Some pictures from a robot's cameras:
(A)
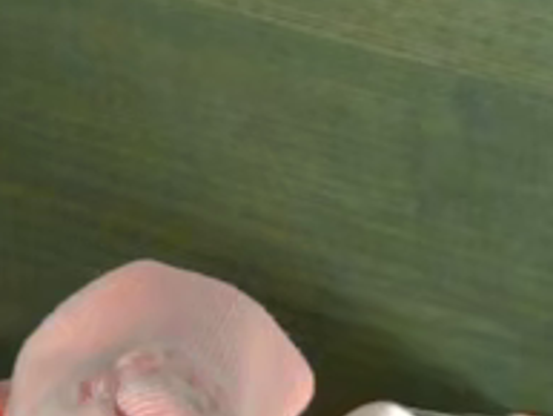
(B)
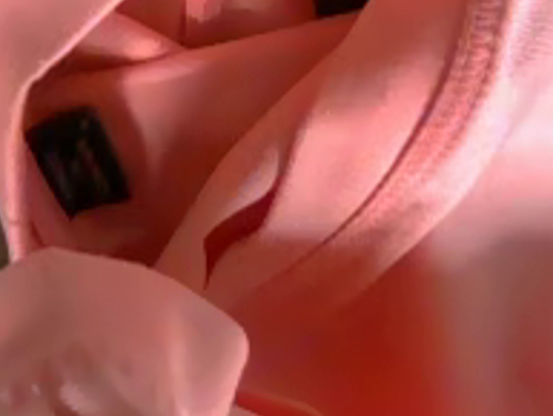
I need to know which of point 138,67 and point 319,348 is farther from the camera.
Point 319,348.

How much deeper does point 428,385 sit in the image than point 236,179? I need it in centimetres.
Point 428,385 sits 4.1 centimetres further back.

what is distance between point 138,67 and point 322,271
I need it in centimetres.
The distance is about 4.6 centimetres.

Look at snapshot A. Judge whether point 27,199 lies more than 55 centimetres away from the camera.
nope

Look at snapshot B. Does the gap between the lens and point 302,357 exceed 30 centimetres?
nope

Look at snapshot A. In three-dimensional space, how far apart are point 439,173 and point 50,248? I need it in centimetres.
I get 13.5 centimetres.

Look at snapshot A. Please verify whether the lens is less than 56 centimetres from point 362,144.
yep

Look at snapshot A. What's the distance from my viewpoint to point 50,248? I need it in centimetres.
30.5 centimetres, roughly.

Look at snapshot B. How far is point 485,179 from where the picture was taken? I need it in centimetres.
Roughly 16.6 centimetres.

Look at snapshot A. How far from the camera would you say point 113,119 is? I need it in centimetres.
I'd say 31.7 centimetres.

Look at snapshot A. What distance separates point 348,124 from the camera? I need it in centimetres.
33.0 centimetres, roughly.

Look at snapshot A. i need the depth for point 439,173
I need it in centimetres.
I'd estimate 33.1 centimetres.

